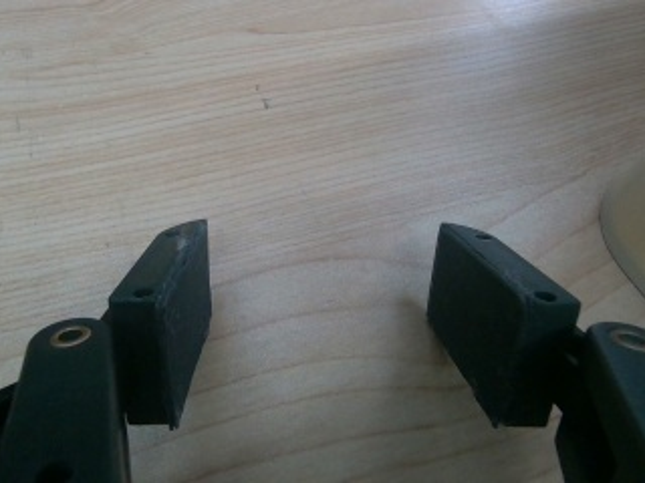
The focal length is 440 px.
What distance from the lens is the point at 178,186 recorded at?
0.124 meters

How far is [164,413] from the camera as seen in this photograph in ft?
0.224

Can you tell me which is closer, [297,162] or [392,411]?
[392,411]

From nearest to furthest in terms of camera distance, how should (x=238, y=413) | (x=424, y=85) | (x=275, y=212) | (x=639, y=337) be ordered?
(x=639, y=337) < (x=238, y=413) < (x=275, y=212) < (x=424, y=85)

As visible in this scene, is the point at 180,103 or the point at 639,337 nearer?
the point at 639,337

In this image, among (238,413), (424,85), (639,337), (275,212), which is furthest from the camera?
(424,85)

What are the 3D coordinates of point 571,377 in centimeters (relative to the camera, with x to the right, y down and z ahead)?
(3.7, 2.1, 7.0)

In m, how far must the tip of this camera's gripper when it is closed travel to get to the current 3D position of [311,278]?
0.003

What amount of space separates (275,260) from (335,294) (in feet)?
0.059

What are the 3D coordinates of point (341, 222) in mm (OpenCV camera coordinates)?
(5, -5, 122)

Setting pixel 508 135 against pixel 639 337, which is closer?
pixel 639 337

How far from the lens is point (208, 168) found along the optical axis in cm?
12.8

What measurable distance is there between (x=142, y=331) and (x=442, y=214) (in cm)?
8.9

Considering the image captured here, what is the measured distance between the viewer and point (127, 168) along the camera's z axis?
0.415 feet

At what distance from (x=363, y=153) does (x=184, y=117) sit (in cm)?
5.9

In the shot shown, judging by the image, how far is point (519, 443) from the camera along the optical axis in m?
0.097

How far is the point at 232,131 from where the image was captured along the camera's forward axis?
0.445ft

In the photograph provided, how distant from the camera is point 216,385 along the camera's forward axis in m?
0.098

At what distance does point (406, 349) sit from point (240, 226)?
0.053 meters

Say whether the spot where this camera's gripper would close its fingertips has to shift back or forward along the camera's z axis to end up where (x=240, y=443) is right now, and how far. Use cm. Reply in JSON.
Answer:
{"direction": "back", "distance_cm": 2.2}

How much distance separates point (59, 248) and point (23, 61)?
8.4 cm

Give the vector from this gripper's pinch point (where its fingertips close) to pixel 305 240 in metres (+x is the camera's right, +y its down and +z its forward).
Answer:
(-0.004, -0.008, 0.005)

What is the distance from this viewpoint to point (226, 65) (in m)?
0.151

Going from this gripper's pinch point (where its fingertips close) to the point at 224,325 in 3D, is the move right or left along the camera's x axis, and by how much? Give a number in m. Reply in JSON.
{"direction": "left", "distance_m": 0.023}

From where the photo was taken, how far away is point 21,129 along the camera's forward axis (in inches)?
5.16

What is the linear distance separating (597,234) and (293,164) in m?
0.086

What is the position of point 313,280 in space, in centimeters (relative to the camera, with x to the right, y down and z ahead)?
(-0.3, 1.0, 11.3)
